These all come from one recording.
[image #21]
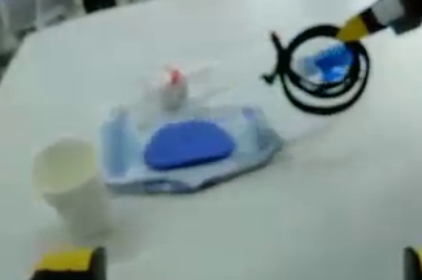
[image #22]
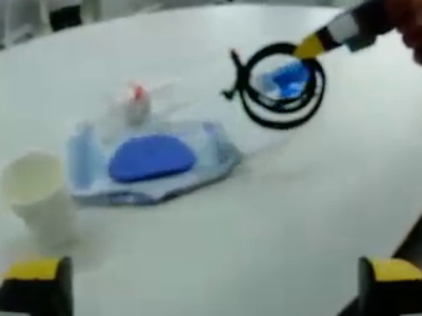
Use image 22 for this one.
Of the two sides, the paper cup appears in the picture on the left.
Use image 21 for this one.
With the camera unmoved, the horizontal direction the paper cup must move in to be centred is right.
